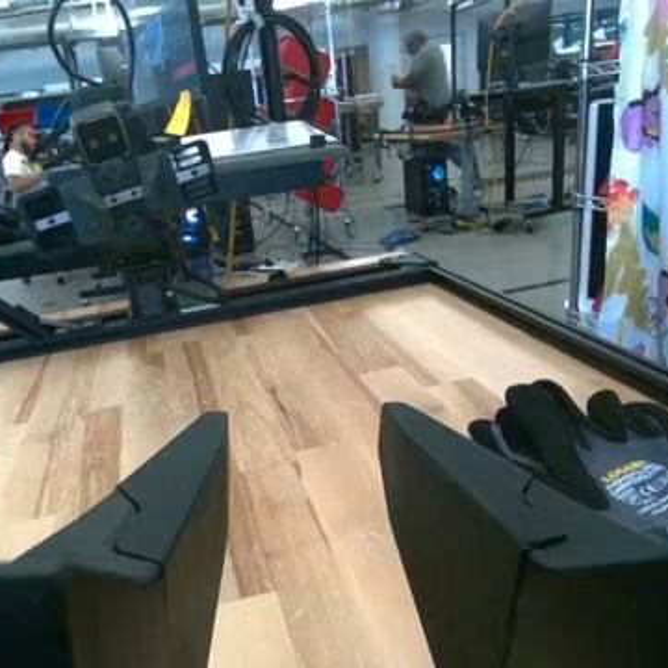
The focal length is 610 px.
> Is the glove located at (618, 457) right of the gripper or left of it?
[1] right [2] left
1
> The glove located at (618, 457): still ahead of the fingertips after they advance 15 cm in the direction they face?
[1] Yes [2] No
1
